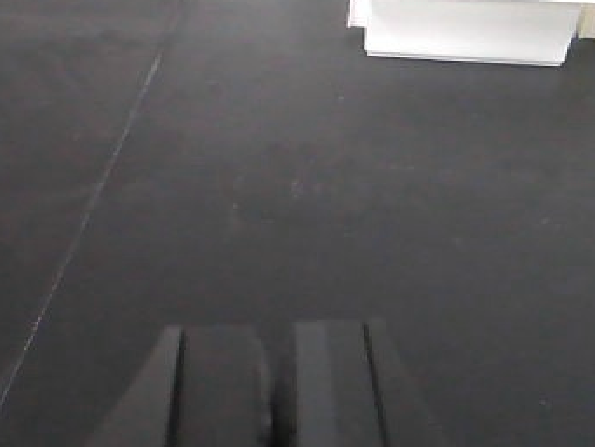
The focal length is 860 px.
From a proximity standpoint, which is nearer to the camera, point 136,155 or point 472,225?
point 472,225

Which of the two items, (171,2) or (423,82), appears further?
(171,2)

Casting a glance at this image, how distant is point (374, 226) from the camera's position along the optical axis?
405 millimetres

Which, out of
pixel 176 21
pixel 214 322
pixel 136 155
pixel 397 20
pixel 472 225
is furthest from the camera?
pixel 176 21

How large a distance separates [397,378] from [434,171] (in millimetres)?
356

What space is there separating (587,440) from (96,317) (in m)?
0.19

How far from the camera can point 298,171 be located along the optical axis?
0.44 meters

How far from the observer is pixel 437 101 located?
0.51 metres

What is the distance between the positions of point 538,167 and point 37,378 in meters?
0.28

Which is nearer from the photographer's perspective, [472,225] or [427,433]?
[427,433]

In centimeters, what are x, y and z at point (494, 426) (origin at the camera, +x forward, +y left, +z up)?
(31.1, -7.0, -7.2)

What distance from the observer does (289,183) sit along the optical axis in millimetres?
432

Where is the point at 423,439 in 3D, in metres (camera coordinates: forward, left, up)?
(0.090, -0.013, -0.022)

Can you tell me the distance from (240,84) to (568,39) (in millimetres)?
211

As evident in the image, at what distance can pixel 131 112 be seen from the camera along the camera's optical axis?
0.49 meters

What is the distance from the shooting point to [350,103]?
1.657 ft

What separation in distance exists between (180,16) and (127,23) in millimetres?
38

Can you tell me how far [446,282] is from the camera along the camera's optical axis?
1.228 ft

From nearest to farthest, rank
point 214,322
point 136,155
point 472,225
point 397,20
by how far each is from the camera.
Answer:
point 214,322, point 472,225, point 136,155, point 397,20

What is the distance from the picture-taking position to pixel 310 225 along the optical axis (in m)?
0.40

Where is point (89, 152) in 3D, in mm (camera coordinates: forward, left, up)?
(447, 110, 38)

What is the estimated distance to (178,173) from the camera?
43.5 centimetres

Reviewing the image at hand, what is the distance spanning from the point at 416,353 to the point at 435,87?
0.773ft
